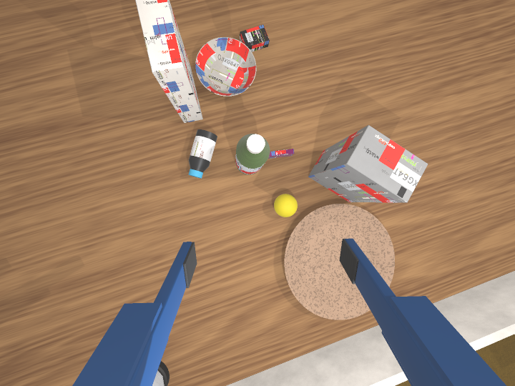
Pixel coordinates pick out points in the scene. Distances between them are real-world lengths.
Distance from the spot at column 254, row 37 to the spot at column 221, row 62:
95 millimeters
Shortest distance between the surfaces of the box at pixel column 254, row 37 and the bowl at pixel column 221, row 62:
12 millimeters
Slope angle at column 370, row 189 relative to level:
90 degrees
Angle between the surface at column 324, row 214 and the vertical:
59 degrees
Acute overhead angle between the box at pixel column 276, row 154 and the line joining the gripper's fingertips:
7 degrees
